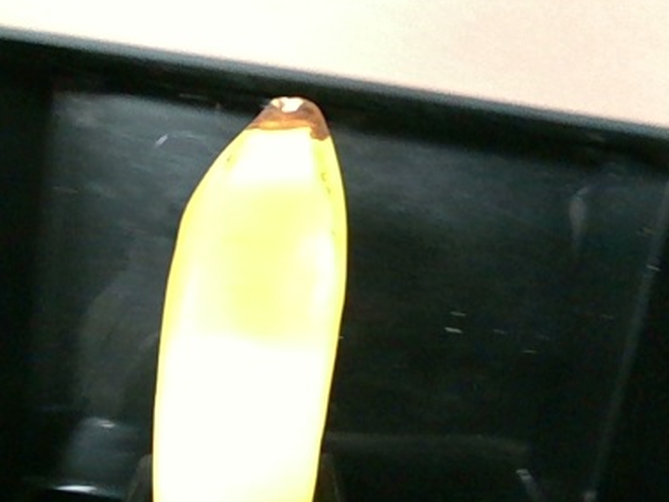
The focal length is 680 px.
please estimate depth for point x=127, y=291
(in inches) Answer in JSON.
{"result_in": 13.2}

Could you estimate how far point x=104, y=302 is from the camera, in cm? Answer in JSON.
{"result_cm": 33.4}

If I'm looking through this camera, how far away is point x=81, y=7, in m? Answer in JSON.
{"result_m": 0.305}

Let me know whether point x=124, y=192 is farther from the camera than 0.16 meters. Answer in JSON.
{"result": true}

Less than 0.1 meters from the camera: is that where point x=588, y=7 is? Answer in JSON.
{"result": false}

